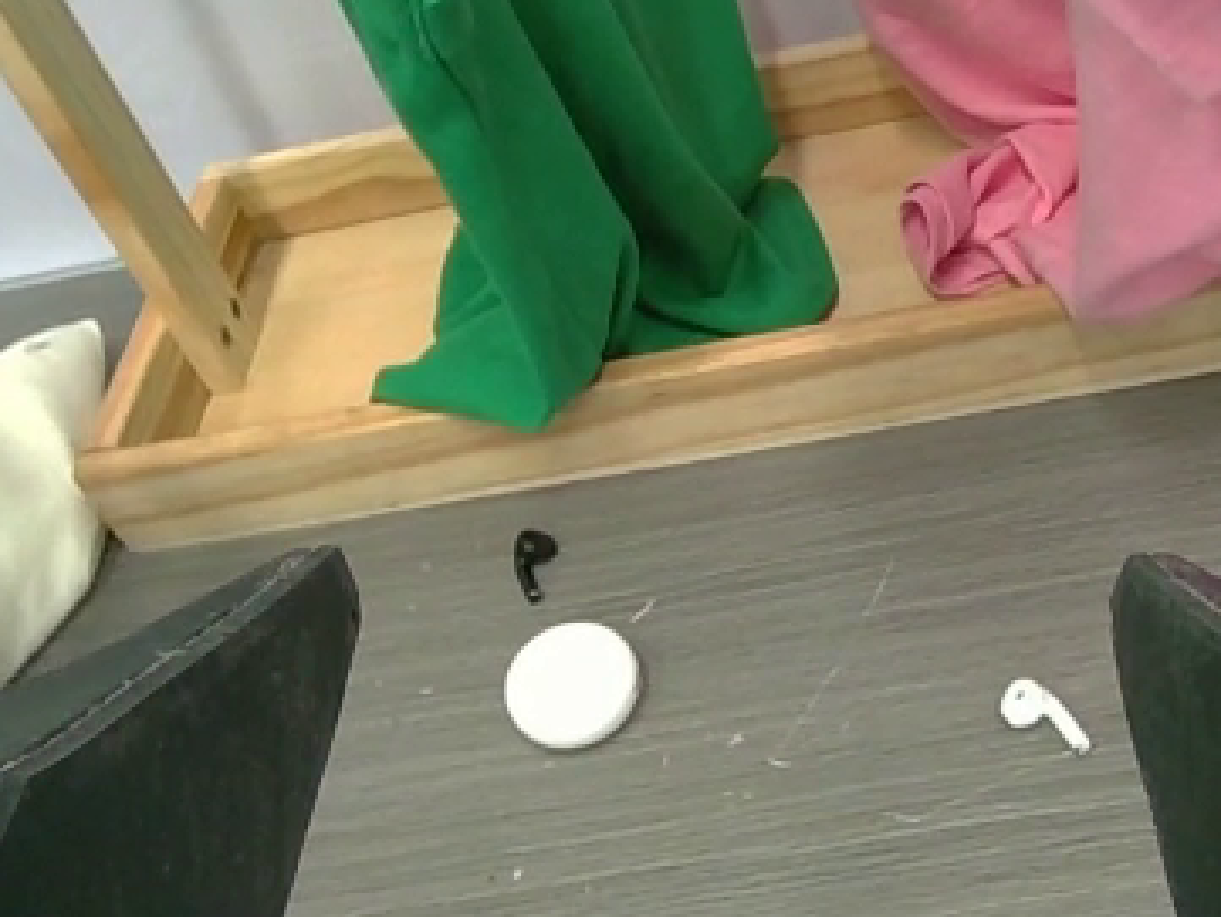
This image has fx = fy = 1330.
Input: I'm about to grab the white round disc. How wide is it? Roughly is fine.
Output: 5 centimetres
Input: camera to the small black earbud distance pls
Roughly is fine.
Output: 54 centimetres
